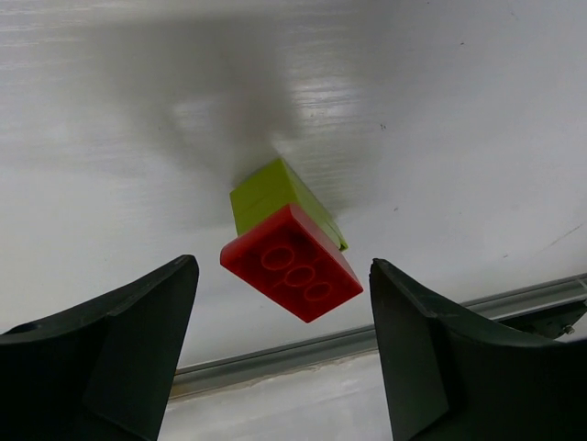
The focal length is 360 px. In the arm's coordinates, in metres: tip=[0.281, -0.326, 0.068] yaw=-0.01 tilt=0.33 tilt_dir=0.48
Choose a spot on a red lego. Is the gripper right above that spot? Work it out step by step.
Red lego: at (286, 257)
Where the gripper would land: (278, 264)
Error right in the image ≈ 0.002 m
Error up in the image ≈ 0.011 m
Image right, in the arm's axes = (cos(yaw), sin(yaw)) = (cos(-0.01), sin(-0.01)) = (1.000, -0.010)
Image up, in the arm's axes = (-sin(yaw), cos(yaw)) = (0.010, 1.000)
Move = error right × image right + error up × image up = 0.002 × (1.000, -0.010) + 0.011 × (0.010, 1.000) = (0.002, 0.011) m
New position = tip + move = (0.281, -0.326) + (0.002, 0.011) = (0.283, -0.315) m
Distance to move = √(0.002² + 0.011²) = 0.011 m
Lined up (within 0.02 m)? 0.011 < 0.02, so yes
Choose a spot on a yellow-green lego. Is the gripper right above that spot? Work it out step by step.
Yellow-green lego: at (273, 187)
Where the gripper would land: (278, 264)
Error right in the image ≈ 0.006 m
Error up in the image ≈ 0.017 m
Image right, in the arm's axes = (cos(yaw), sin(yaw)) = (cos(-0.01), sin(-0.01)) = (1.000, -0.010)
Image up, in the arm's axes = (-sin(yaw), cos(yaw)) = (0.010, 1.000)
Move = error right × image right + error up × image up = 0.006 × (1.000, -0.010) + 0.017 × (0.010, 1.000) = (0.006, 0.017) m
New position = tip + move = (0.281, -0.326) + (0.006, 0.017) = (0.287, -0.309) m
Distance to move = √(0.006² + 0.017²) = 0.018 m
Lined up (within 0.02 m)? 0.018 < 0.02, so yes
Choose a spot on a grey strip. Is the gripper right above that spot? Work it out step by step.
Grey strip: at (204, 377)
Where the gripper would land: (278, 264)
Error right in the image ≈ -0.054 m
Error up in the image ≈ -0.192 m
Image right, in the arm's axes = (cos(yaw), sin(yaw)) = (cos(-0.01), sin(-0.01)) = (1.000, -0.010)
Image up, in the arm's axes = (-sin(yaw), cos(yaw)) = (0.010, 1.000)
Move = error right × image right + error up × image up = -0.054 × (1.000, -0.010) + (-0.192) × (0.010, 1.000) = (-0.056, -0.191) m
New position = tip + move = (0.281, -0.326) + (-0.056, -0.191) = (0.225, -0.517) m
Distance to move = √((-0.056)² + (-0.191)²) = 0.199 m
Lined up (within 0.02 m)? 0.199 ≥ 0.02, so no
